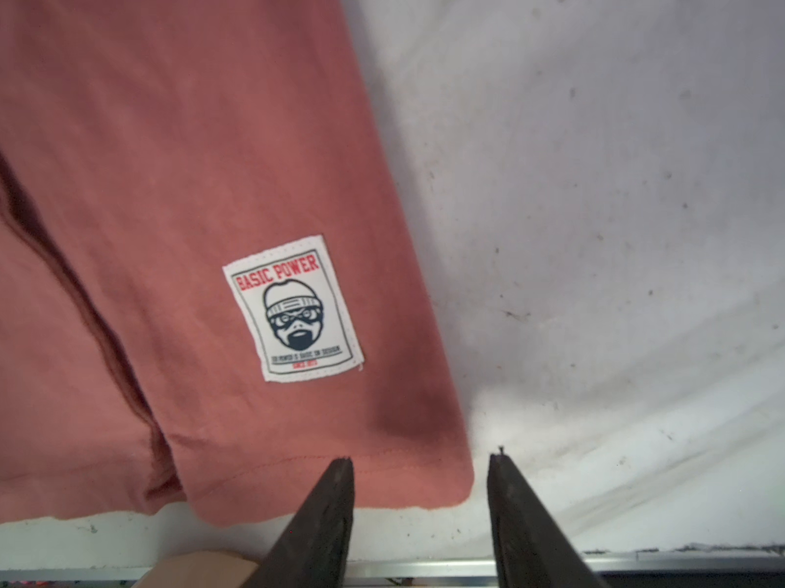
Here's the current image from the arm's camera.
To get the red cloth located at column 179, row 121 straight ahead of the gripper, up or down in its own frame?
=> up
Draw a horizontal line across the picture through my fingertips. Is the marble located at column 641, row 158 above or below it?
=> above
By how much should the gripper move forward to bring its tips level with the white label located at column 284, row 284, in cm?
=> roughly 3.4 cm
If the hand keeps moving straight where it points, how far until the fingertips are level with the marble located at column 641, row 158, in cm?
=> roughly 3.2 cm
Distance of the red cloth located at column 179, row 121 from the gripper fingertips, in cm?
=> roughly 11.7 cm
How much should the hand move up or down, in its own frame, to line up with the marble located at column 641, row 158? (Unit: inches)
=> up 3.1 in
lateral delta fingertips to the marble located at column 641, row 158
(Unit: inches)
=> right 2.3 in
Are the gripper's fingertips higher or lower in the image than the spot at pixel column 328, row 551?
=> higher
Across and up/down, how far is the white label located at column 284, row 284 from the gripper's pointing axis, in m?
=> left 0.044 m and up 0.041 m
